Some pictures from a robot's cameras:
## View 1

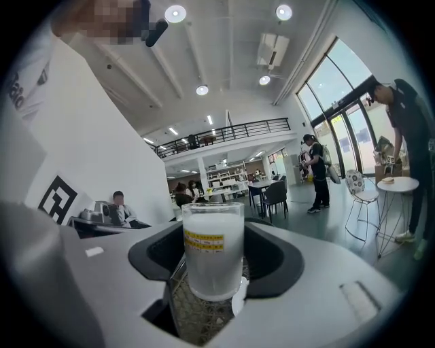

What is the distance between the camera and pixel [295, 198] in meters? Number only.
2.48
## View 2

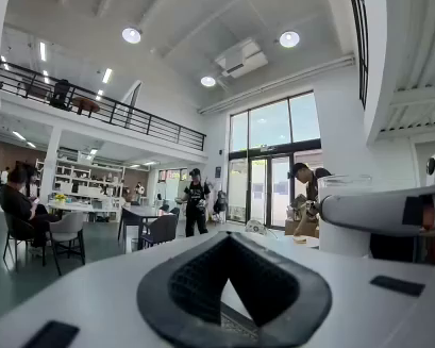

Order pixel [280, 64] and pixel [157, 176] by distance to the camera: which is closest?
pixel [280, 64]
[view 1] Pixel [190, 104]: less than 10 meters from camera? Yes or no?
Yes.
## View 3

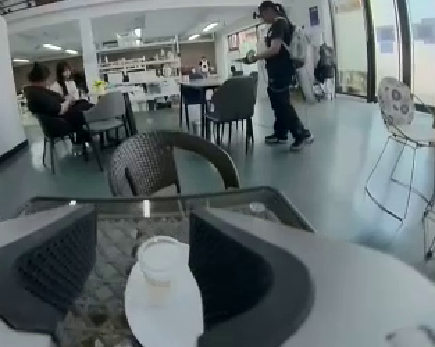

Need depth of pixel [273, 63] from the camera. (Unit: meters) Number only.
1.95
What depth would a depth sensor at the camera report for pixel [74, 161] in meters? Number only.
1.89
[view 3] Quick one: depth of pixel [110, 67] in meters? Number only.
3.43
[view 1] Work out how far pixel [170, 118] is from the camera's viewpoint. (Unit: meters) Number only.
4.87
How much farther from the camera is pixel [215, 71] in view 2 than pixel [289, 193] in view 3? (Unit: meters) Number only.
3.69
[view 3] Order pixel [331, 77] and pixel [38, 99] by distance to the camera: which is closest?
pixel [38, 99]
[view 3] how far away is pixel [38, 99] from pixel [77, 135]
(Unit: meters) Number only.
0.69
